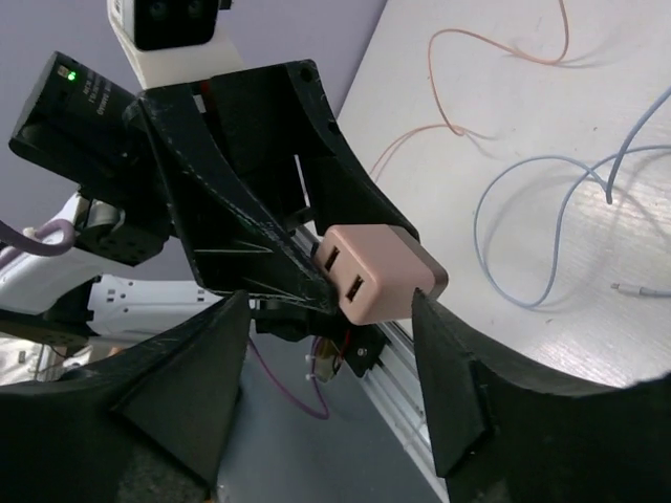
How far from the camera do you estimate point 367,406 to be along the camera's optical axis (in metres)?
0.531

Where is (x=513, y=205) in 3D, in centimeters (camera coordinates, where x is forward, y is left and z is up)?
(42.5, -17.6, 4.5)

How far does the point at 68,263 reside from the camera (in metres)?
0.351

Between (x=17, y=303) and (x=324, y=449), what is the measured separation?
417 millimetres

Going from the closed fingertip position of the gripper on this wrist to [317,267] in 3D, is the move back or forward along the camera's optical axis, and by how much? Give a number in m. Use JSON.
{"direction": "forward", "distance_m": 0.023}

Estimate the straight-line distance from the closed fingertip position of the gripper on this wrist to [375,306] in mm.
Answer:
21

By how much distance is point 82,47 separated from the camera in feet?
1.894

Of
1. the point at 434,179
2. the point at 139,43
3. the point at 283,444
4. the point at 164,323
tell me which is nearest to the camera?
the point at 139,43

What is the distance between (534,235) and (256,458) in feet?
2.048

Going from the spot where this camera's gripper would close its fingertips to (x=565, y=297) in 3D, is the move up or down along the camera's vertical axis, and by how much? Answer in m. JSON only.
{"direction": "down", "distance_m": 0.024}

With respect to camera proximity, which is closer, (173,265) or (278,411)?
(278,411)

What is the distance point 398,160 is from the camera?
60.3 cm

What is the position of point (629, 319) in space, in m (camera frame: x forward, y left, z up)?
(0.315, -0.221, -0.054)

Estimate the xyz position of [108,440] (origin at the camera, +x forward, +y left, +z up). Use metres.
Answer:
(0.061, 0.035, -0.029)

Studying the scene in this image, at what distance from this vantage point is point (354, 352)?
1.842 ft

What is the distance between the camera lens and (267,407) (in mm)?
752

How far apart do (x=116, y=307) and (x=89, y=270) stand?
12.5 centimetres

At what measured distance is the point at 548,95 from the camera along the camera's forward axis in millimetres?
419

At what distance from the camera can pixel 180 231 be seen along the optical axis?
194mm

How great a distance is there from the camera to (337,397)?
0.588 metres

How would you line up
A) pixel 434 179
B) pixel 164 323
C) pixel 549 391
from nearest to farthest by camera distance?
1. pixel 549 391
2. pixel 164 323
3. pixel 434 179

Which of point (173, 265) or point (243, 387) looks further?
point (243, 387)

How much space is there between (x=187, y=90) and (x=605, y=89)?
37.1 cm

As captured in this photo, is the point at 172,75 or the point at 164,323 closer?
the point at 172,75

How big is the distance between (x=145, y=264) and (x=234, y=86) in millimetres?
623

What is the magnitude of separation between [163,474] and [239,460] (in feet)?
2.699

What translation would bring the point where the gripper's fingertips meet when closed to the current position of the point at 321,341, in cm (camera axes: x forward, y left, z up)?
(48.6, 2.9, -12.3)
